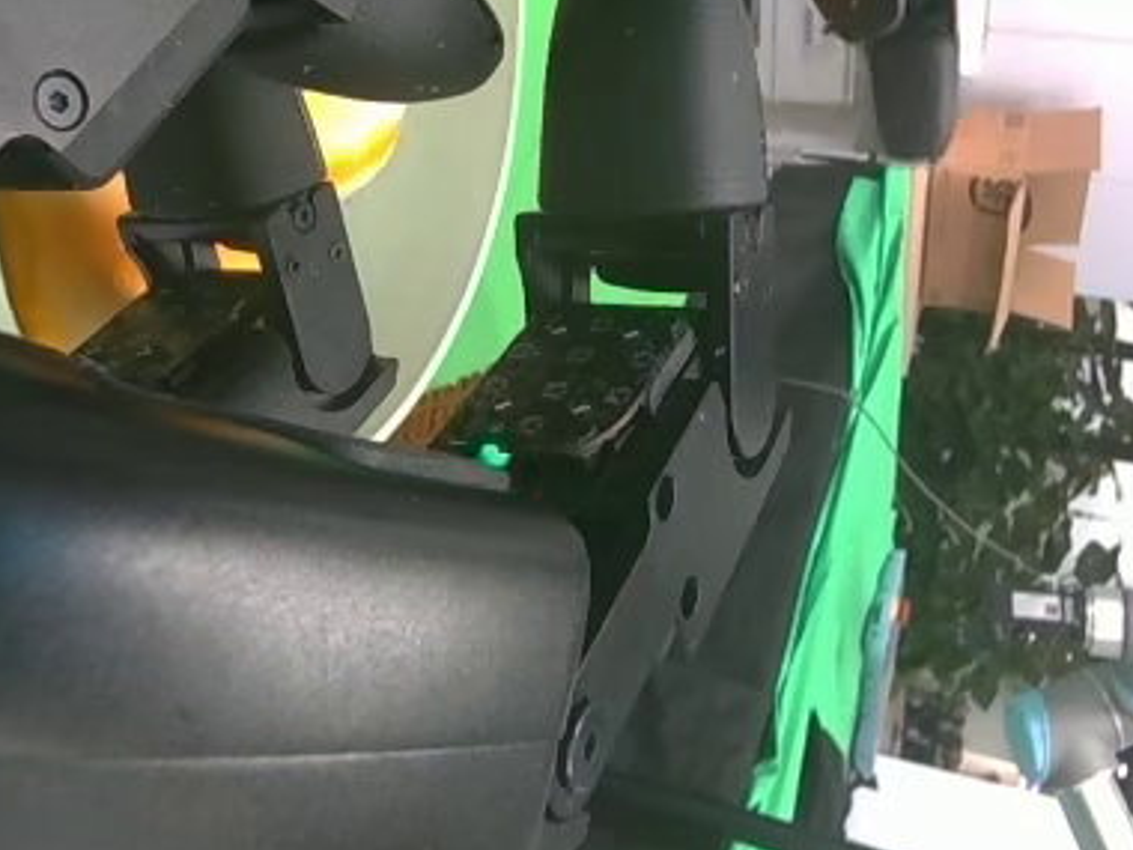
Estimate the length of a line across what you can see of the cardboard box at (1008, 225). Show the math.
True size ≈ 47.2 cm
Edges: (999, 339), (1019, 110)
Size in the image = √((1019 - 999)² + (339 - 110)²) = 230 px
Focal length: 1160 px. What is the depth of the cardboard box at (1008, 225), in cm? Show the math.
Depth = focal length × true size / size in the image = 1160 × 47.2 / 230 = 238.1 cm
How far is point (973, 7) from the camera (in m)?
2.205
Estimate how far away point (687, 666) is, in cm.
97.2
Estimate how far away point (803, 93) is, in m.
2.225
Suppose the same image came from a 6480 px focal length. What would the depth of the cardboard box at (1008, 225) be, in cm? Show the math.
Depth = focal length × true size / size in the image = 6480 × 47.2 / 230 = 1329.8 cm
